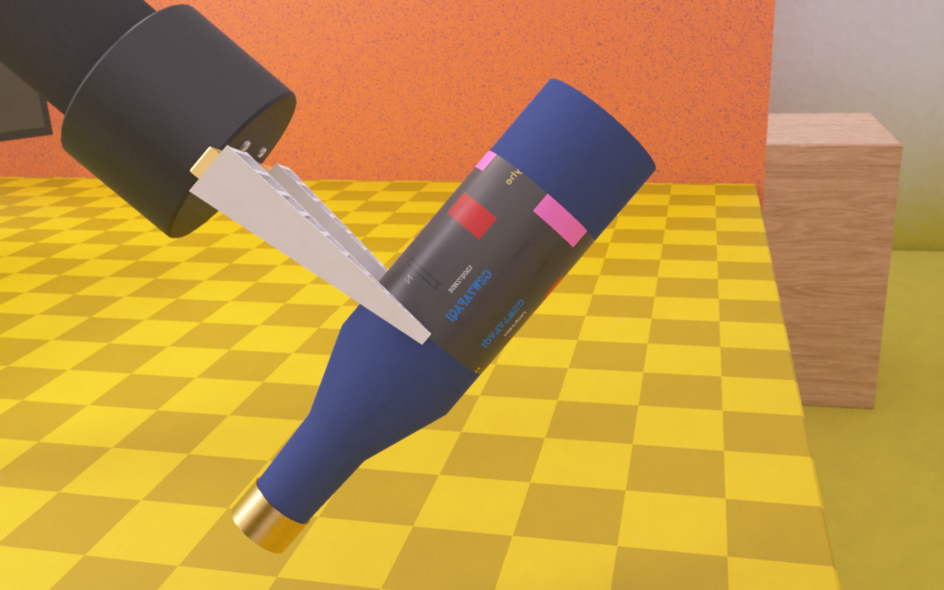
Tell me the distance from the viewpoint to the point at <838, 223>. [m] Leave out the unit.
2.065
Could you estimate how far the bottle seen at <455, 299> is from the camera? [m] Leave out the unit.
0.380
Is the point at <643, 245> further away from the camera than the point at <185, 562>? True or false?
true
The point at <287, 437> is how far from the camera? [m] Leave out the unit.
0.611
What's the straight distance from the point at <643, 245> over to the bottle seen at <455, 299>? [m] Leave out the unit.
0.629
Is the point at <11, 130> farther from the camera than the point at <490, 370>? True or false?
true
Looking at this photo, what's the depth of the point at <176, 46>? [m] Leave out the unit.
0.368
